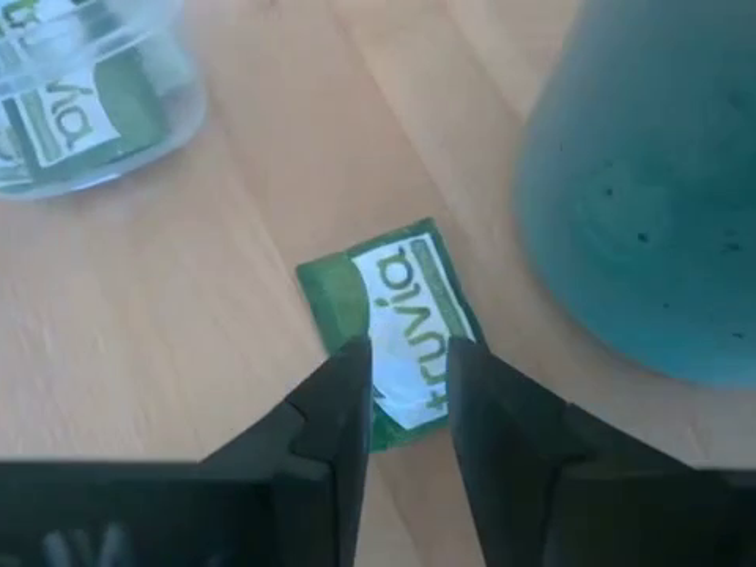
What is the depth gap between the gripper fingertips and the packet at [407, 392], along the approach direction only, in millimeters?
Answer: 13 mm
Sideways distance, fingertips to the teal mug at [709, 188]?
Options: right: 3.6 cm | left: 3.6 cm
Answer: right: 3.6 cm
